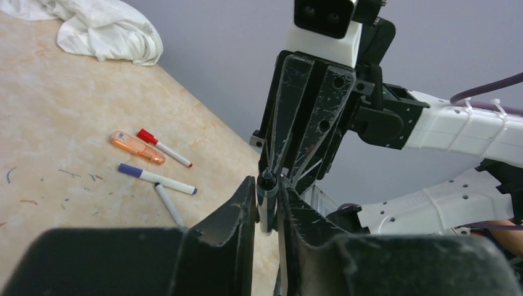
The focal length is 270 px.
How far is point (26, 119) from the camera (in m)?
0.335
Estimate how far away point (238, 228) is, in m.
0.078
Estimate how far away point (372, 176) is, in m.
0.734
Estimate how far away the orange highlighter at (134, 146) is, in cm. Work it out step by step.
Physical size: about 8.6 cm
Edges: (111, 135), (164, 161)
Size in the image = sqrt((164 - 111)^2 + (161 - 135)^2) = 59 px
Distance = focal length * physical size / size in the image = 270 * 8.6 / 59 = 39.4 cm
